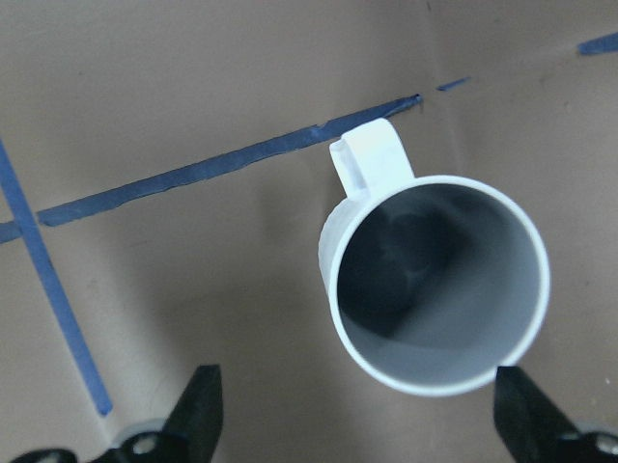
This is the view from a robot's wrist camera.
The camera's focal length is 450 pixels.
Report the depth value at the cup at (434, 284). 25.1 cm.
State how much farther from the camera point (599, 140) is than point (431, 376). 8.3 cm.
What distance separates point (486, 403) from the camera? 27.7 cm.
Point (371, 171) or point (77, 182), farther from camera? Point (77, 182).
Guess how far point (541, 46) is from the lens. 24.8 cm.
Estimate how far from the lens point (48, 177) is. 24.2 cm.
